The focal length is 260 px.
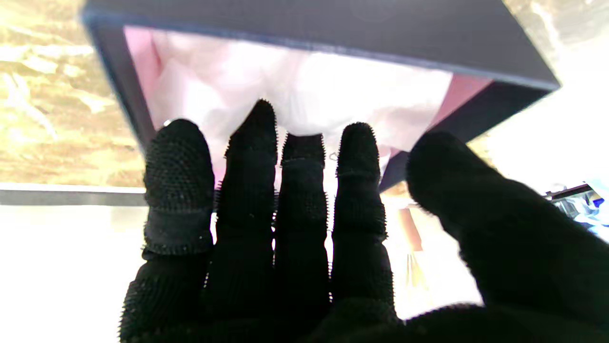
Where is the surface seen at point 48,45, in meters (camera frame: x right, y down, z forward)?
(-0.124, -0.063, 0.128)

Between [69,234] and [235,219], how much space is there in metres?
0.354

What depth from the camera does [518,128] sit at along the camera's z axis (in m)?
0.286

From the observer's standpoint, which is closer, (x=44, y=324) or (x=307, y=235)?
(x=307, y=235)

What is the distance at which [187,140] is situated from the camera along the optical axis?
7.4cm

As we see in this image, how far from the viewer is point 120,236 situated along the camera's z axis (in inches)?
13.51

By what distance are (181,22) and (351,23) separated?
0.128ft

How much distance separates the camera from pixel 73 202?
323mm

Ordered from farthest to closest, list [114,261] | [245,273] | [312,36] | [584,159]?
[584,159] > [114,261] > [245,273] > [312,36]

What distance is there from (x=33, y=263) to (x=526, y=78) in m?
0.452

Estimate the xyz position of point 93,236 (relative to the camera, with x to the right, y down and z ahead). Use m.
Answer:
(-0.259, 0.084, 0.330)

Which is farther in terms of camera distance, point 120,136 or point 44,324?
point 44,324

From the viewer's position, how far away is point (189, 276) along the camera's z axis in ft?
0.266

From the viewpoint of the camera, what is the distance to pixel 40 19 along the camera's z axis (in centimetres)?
11.5

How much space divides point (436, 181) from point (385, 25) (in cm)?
4.6

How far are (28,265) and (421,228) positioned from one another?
691 millimetres

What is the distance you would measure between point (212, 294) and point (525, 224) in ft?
0.269

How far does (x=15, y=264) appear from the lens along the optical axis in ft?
0.937

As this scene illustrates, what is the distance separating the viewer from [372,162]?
10.5 cm

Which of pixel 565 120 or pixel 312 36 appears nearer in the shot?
pixel 312 36

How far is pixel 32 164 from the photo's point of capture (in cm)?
23.0

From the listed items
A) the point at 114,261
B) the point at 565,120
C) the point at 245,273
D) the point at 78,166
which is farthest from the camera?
the point at 114,261

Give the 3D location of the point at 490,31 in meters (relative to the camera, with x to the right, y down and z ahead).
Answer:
(0.065, -0.046, 0.086)
